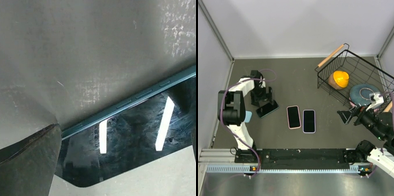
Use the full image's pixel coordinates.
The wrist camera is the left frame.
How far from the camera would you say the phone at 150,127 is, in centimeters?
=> Approx. 15.8 centimeters
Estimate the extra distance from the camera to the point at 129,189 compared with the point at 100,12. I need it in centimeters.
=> Approx. 13.2 centimeters
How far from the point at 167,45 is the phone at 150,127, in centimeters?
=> Approx. 6.2 centimeters
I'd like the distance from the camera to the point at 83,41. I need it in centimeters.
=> Approx. 11.7 centimeters
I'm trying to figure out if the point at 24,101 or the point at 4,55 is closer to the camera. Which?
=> The point at 4,55
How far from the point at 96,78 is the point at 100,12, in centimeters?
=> Approx. 3.9 centimeters
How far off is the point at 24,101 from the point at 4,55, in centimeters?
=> Approx. 3.2 centimeters
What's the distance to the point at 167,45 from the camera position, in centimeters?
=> Approx. 12.2 centimeters
